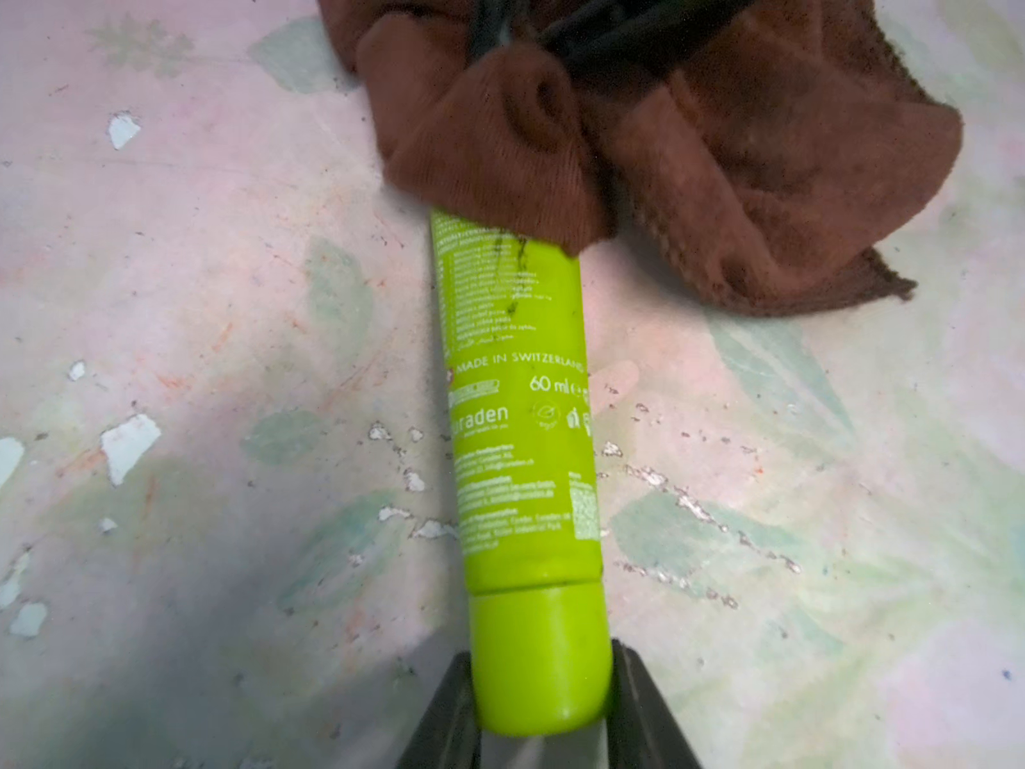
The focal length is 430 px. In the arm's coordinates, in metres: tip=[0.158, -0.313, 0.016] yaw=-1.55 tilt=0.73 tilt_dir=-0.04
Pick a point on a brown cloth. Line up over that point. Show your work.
Brown cloth: at (776, 150)
Going straight down, the gripper lands at: (544, 650)
Gap right in the image ≈ 0.066 m
Gap up in the image ≈ 0.122 m
Image right, in the arm's axes = (cos(yaw), sin(yaw)) = (cos(-1.55), sin(-1.55)) = (0.021, -1.000)
Image up, in the arm's axes = (-sin(yaw), cos(yaw)) = (1.000, 0.021)
Move = gap right × image right + gap up × image up = 0.066 × (0.021, -1.000) + 0.122 × (1.000, 0.021) = (0.123, -0.063) m
Target = tip + move = (0.158, -0.313) + (0.123, -0.063) = (0.281, -0.376) m
Length of the move = √(0.123² + (-0.063)²) = 0.138 m
Already lined up (within 0.02 m)? 0.138 ≥ 0.02, so no
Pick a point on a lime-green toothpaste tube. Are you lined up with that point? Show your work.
Lime-green toothpaste tube: at (507, 279)
Going straight down, the gripper lands at: (544, 650)
Gap right in the image ≈ -0.010 m
Gap up in the image ≈ 0.075 m
Image right, in the arm's axes = (cos(yaw), sin(yaw)) = (cos(-1.55), sin(-1.55)) = (0.021, -1.000)
Image up, in the arm's axes = (-sin(yaw), cos(yaw)) = (1.000, 0.021)
Move = gap right × image right + gap up × image up = -0.010 × (0.021, -1.000) + 0.075 × (1.000, 0.021) = (0.075, 0.012) m
Target = tip + move = (0.158, -0.313) + (0.075, 0.012) = (0.233, -0.301) m
Length of the move = √(0.075² + 0.012²) = 0.076 m
Lined up (within 0.02 m)? 0.076 ≥ 0.02, so no
